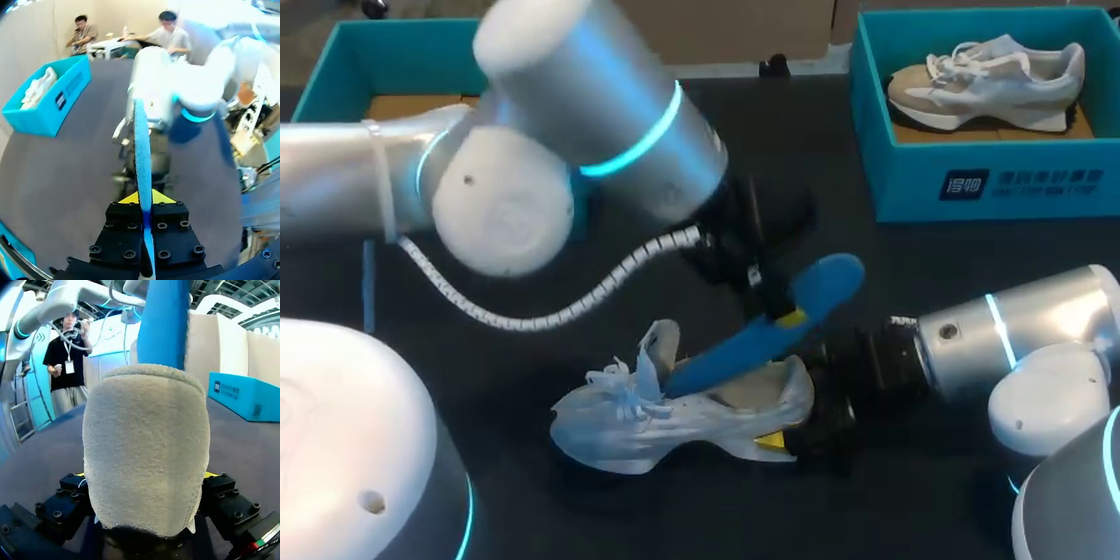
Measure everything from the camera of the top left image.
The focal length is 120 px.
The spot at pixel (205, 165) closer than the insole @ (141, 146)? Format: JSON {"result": false}
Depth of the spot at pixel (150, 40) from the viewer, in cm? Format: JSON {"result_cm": 131.9}
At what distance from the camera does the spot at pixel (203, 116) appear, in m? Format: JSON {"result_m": 0.257}
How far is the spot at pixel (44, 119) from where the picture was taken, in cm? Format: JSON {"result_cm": 28.4}
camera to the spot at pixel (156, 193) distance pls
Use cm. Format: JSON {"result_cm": 10.4}
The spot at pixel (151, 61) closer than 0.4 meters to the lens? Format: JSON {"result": true}
